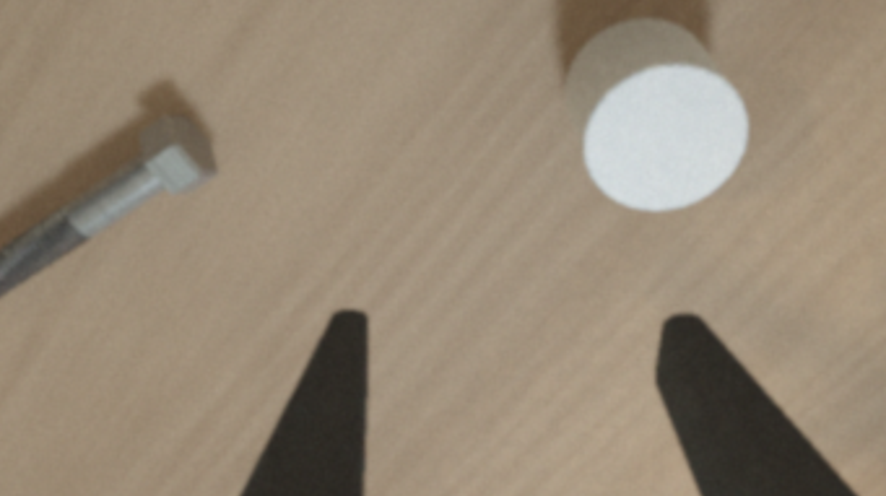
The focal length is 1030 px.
To reach the cylinder near 653,115, how far do I go left or right, up or down, forward or back? A rough figure will do. Don't use digits. Right: three centimetres, up: two centimetres, forward: four centimetres
Quick sanity check: is the bolt closer than 21 centimetres to the end effector tips? True or false? True
